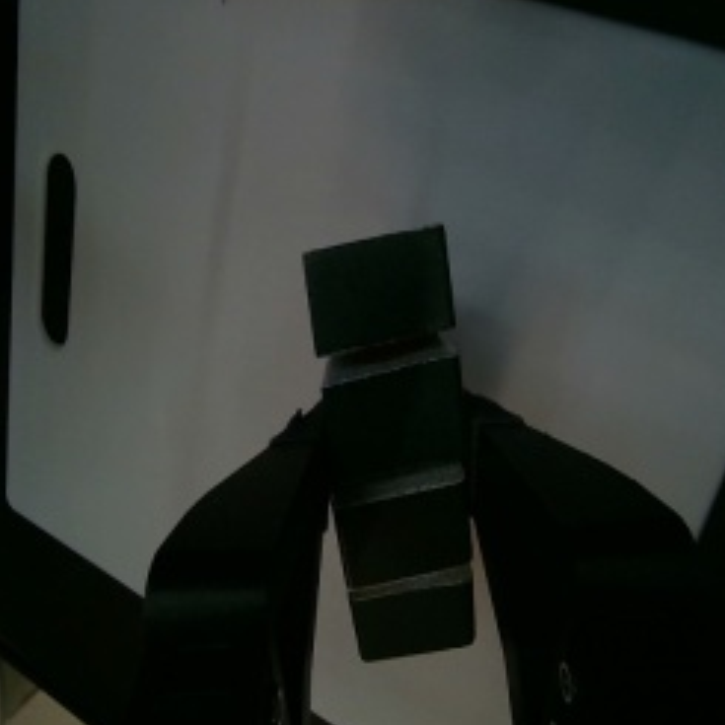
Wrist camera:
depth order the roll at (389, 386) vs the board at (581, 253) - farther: board
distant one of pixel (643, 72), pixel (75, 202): pixel (75, 202)
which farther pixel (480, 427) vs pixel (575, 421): pixel (575, 421)
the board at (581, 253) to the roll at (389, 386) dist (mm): 105
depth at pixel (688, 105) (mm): 158
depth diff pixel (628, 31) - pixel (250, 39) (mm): -49
